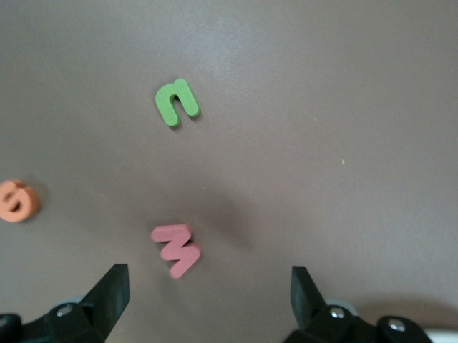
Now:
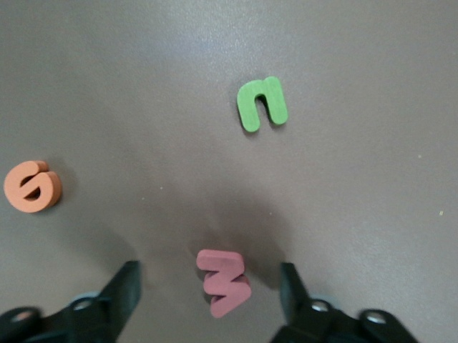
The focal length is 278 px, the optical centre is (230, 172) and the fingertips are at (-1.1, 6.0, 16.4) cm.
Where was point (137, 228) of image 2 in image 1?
[103, 219]
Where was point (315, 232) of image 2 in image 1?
[245, 196]
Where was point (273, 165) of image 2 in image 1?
[198, 149]
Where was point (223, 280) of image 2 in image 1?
[175, 247]
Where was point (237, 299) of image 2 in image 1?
[189, 261]
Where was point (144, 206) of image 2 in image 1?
[105, 200]
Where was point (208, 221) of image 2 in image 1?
[157, 203]
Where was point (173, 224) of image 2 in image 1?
[130, 211]
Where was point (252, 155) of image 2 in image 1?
[180, 144]
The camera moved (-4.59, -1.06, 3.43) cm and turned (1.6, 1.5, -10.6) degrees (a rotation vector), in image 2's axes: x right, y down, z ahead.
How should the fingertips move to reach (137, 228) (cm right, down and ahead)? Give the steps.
Match in image 1: (103, 219)
Lens distortion: small
With the camera's turn undone = (103, 219) rotated by (-1.6, -1.5, 10.6) degrees = (86, 202)
Parallax in x = 86 − 137 = -51 px
Pixels from centre = 86 − 230 = -144 px
Depth = (focal length × move right − pixels from centre × move ahead) / parallax = (278 × (-4.59) − (-144) × 3.43) / (-51) = (-1276.02 − (-493.92)) / (-51) = -782.1 / (-51) = 15.3 cm
Right of the camera = (x − centre x) × depth / focal length = (137 − 230) × 15.3 / 278 = -5.1 cm
Down from the camera = (y − centre y) × depth / focal length = (228 − 172) × 15.3 / 278 = 3.1 cm
From the fingertips = (right, down, depth) − fingertips = (-5.1, 3.1, 15.3) − (-1.1, 6.0, 16.4) = (-4.0, -2.9, -1.1) cm
Between the fingers? no
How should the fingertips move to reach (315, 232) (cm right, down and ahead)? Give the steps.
Match in image 1: (245, 196)
Lens distortion: small
With the camera's turn undone = (245, 196) rotated by (-1.6, -1.5, 10.6) degrees = (232, 205)
Parallax in x = 232 − 315 = -83 px
Pixels from centre = 232 − 230 = 2 px
Depth = (focal length × move right − pixels from centre × move ahead) / parallax = (278 × (-4.59) − 2 × 3.43) / (-83) = (-1276.02 − 6.86) / (-83) = -1282.88 / (-83) = 15.5 cm
Right of the camera = (x − centre x) × depth / focal length = (315 − 230) × 15.5 / 278 = 4.7 cm
Down from the camera = (y − centre y) × depth / focal length = (232 − 172) × 15.5 / 278 = 3.3 cm
From the fingertips = (right, down, depth) − fingertips = (4.7, 3.3, 15.5) − (-1.1, 6.0, 16.4) = (5.8, -2.7, -0.9) cm
Between the fingers? no
